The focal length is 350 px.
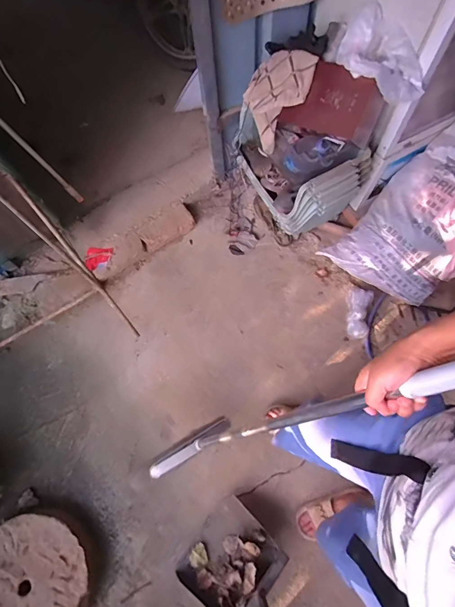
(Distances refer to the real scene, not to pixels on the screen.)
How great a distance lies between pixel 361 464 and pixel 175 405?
0.81 meters

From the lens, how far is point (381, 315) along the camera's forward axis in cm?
137.4

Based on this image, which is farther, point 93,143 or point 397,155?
point 93,143

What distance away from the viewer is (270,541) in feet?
3.47

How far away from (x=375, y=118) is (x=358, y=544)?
1.08 m

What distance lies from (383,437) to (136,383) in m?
0.94

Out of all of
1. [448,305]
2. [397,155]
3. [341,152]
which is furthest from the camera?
[448,305]

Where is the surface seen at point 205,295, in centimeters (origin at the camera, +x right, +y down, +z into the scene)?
(-8.7, -3.3, 143.6)

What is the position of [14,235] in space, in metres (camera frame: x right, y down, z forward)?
(-0.759, -0.245, 1.283)

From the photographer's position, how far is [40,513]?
1.11 m

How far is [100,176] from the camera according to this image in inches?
64.81

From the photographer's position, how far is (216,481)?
3.917 feet

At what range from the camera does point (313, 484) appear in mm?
1171

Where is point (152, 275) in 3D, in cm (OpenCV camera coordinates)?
(-30.5, -11.5, 144.4)

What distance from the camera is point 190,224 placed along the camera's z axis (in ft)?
5.16

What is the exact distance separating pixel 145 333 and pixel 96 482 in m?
0.51

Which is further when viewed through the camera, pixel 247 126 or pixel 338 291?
pixel 338 291

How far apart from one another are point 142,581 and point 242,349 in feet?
2.54

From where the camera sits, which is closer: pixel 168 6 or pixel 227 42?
pixel 227 42

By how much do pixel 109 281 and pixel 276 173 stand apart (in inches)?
32.23

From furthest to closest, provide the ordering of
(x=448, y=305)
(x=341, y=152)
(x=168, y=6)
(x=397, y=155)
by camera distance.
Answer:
(x=168, y=6)
(x=448, y=305)
(x=397, y=155)
(x=341, y=152)

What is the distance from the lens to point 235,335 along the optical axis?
1.39 metres

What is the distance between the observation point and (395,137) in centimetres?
112.2
